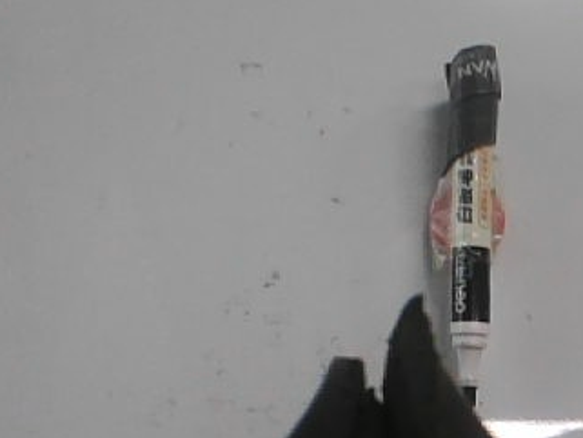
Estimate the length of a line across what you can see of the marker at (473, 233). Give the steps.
True span ≈ 13.4 cm
Edge pixels: (471, 48), (476, 395)
Span in the image = √((476 − 471)² + (395 − 48)²) = 347 px
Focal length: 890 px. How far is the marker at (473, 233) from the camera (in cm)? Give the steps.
Distance = focal length × true span / span in the image = 890 × 13.4 / 347 = 34.4 cm
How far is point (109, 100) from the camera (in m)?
0.375
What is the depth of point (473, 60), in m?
0.349
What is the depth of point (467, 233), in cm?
33.2
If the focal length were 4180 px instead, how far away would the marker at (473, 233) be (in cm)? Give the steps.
Distance = focal length × true span / span in the image = 4180 × 13.4 / 347 = 161.4 cm
